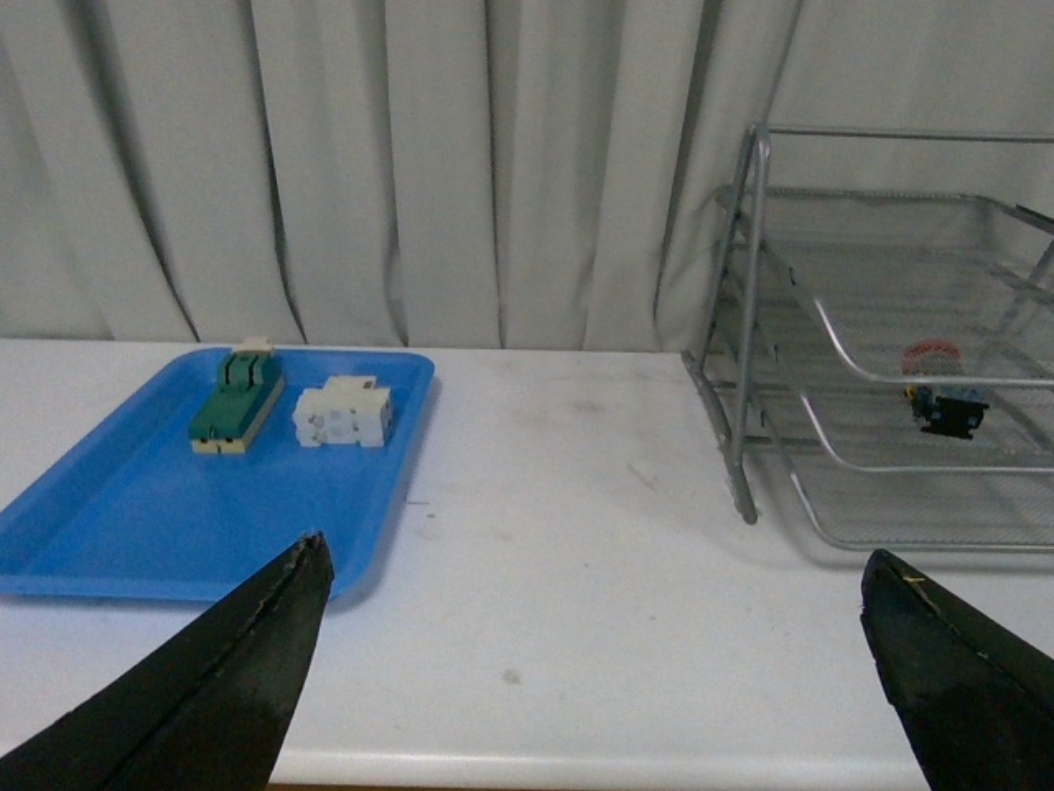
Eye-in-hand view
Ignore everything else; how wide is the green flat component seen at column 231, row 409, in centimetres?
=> about 5.4 centimetres
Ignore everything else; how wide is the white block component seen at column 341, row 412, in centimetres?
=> about 8.3 centimetres
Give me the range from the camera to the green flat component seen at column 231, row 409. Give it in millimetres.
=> about 582 millimetres
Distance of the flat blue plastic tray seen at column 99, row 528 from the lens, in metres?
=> about 0.495 metres
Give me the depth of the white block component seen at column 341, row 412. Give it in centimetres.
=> about 56.7 centimetres
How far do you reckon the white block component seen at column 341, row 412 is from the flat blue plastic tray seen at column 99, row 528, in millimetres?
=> about 200 millimetres
